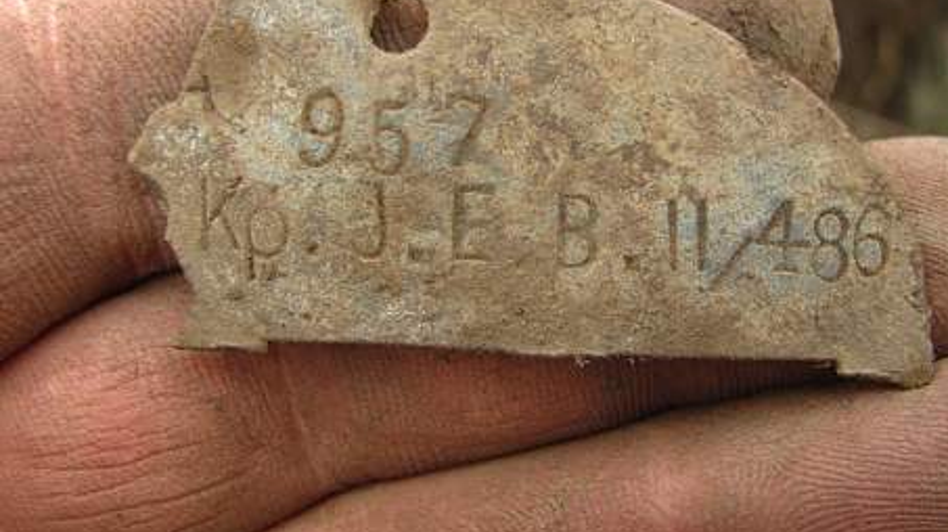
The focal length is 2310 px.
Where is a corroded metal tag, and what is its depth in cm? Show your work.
Location: (515, 174)
Opposite edges: (158, 112), (911, 250)
Size in the image = sqrt((911 - 158)^2 + (250 - 112)^2) = 766 px
Actual size ≈ 5.4 cm
Distance from the camera = focal length * actual size / size in the image = 2310 * 5.4 / 766 = 16.3 cm
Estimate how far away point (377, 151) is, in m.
0.163
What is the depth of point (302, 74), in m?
0.163
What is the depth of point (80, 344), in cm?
17.0
